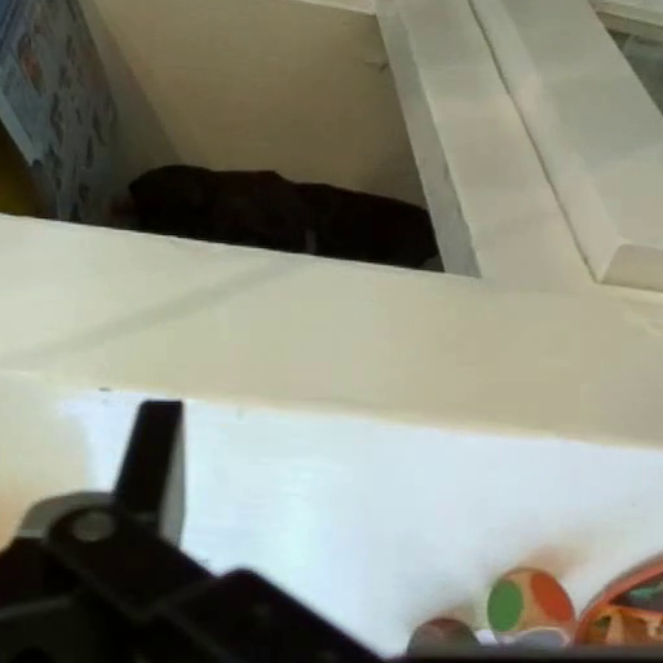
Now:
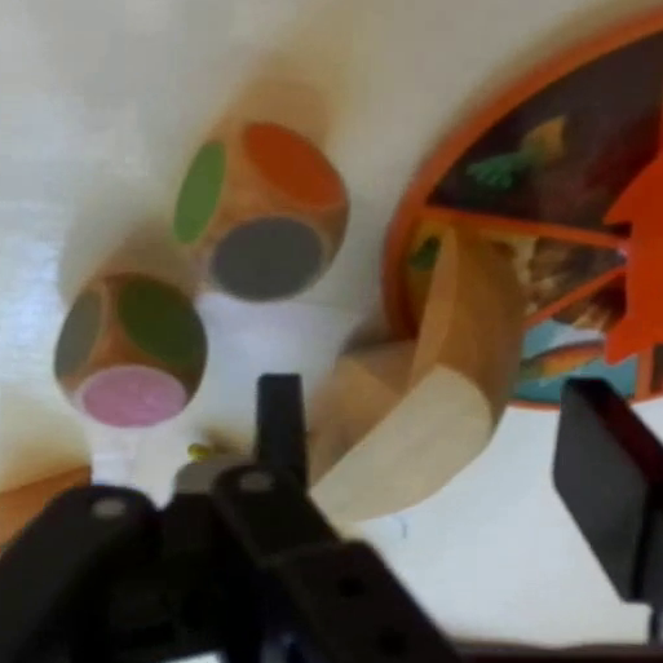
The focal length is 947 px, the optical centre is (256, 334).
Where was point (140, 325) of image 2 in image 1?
hidden
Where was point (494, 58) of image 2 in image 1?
[649, 550]
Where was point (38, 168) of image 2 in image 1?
[421, 578]
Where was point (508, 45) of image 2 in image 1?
[656, 546]
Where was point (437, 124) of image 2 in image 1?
[617, 571]
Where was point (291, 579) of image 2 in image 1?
on the gripper
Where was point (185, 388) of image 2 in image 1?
out of view
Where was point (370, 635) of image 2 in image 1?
on the gripper
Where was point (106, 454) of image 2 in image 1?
out of view
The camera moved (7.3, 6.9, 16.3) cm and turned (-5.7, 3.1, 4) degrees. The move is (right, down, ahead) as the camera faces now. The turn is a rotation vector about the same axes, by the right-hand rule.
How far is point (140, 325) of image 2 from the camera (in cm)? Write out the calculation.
Match in image 1: hidden, so can't triangulate
Estimated depth ≈ 15.5 cm
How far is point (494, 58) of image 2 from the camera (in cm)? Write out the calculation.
Match in image 1: (649, 550)
Lens distortion: small
With the camera's turn undone = (649, 550) rotated by (5.7, -3.1, -4) degrees = (595, 424)
Disparity in y = 424 − 58 = 366 px
Pixels from centre = 424 − 334 = 90 px
Depth = (focal length × move down − pixels from centre × move ahead) ÷ disparity = (947 × 6.9 − 90 × 16.3) ÷ 366 = (6534.3 − 1467) ÷ 366 = 5067.3 ÷ 366 = 13.8 cm
